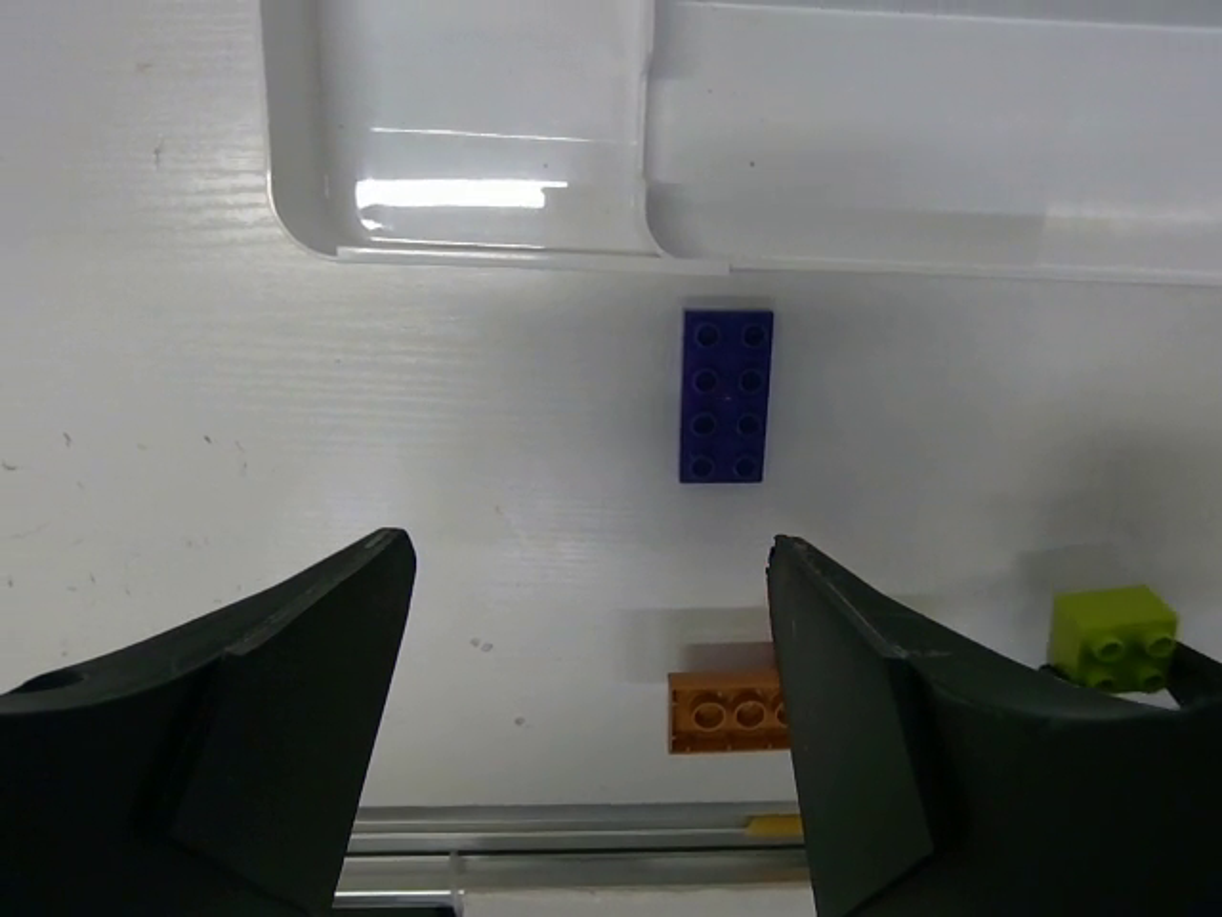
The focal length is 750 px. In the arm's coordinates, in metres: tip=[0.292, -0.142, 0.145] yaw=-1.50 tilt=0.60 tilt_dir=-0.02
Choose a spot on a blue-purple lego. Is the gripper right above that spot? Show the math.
Blue-purple lego: at (728, 344)
Going straight down, the gripper lands at: (576, 408)
Gap right in the picture ≈ 0.054 m
Gap up in the picture ≈ 0.024 m
Picture right, in the arm's axes = (cos(yaw), sin(yaw)) = (cos(-1.50), sin(-1.50)) = (0.071, -0.997)
Picture up, in the arm's axes = (-sin(yaw), cos(yaw)) = (0.997, 0.071)
Move = gap right · picture right + gap up · picture up = 0.054 · (0.071, -0.997) + 0.024 · (0.997, 0.071) = (0.028, -0.052) m
Goal = tip + move = (0.292, -0.142) + (0.028, -0.052) = (0.320, -0.194) m
Distance to move = √(0.028² + (-0.052)²) = 0.059 m
Lined up (within 0.02 m)? 0.059 ≥ 0.02, so no
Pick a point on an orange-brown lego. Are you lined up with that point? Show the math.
Orange-brown lego: at (722, 711)
Going straight down, the gripper lands at: (576, 408)
Gap right in the picture ≈ 0.055 m
Gap up in the picture ≈ -0.113 m
Picture right, in the arm's axes = (cos(yaw), sin(yaw)) = (cos(-1.50), sin(-1.50)) = (0.071, -0.997)
Picture up, in the arm's axes = (-sin(yaw), cos(yaw)) = (0.997, 0.071)
Move = gap right · picture right + gap up · picture up = 0.055 · (0.071, -0.997) + (-0.113) · (0.997, 0.071) = (-0.109, -0.063) m
Goal = tip + move = (0.292, -0.142) + (-0.109, -0.063) = (0.183, -0.205) m
Distance to move = √((-0.109)² + (-0.063)²) = 0.126 m
Lined up (within 0.02 m)? 0.126 ≥ 0.02, so no
